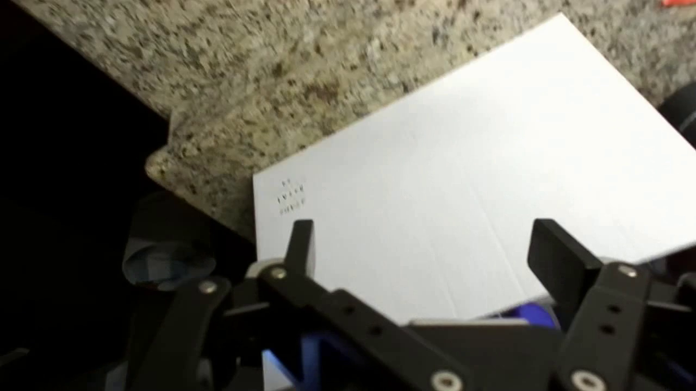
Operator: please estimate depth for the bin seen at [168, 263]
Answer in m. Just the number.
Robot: 1.867
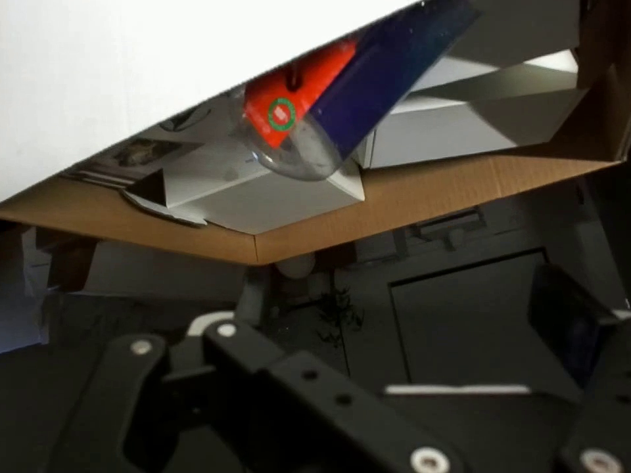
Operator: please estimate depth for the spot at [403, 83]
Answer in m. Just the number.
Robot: 0.241
